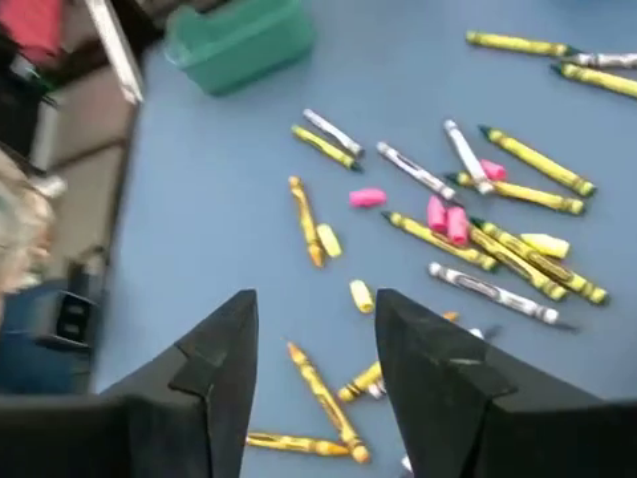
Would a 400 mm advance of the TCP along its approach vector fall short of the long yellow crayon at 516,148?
No.
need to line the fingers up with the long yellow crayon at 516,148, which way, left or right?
I'd say right.
